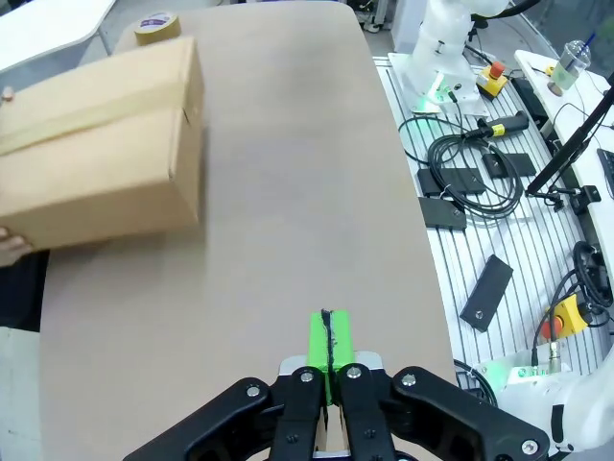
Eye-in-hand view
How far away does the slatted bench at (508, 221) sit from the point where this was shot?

Approx. 676 millimeters.

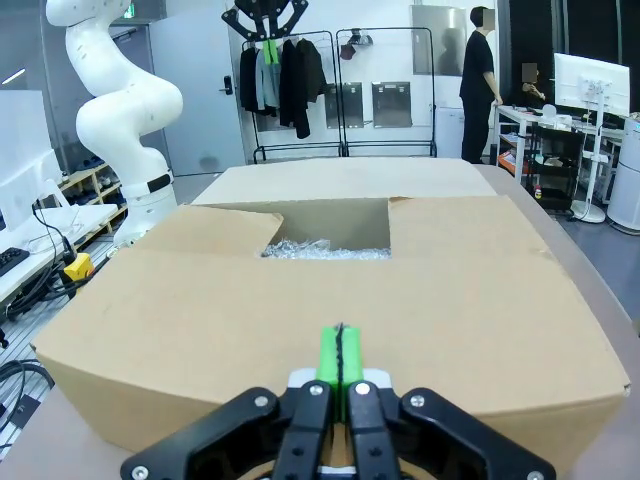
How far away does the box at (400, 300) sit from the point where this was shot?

Approx. 194 millimeters.

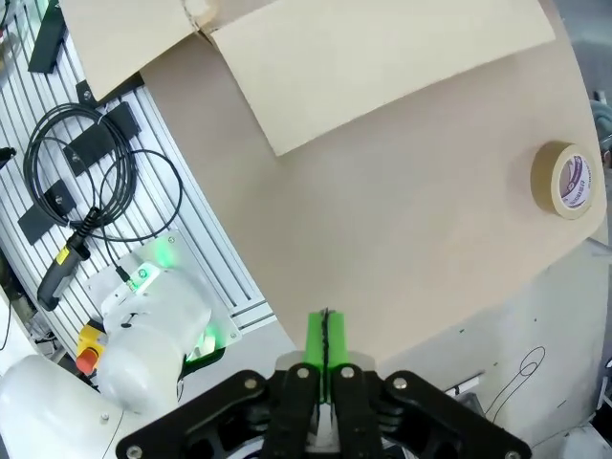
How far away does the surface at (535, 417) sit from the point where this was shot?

Approx. 1994 millimeters.

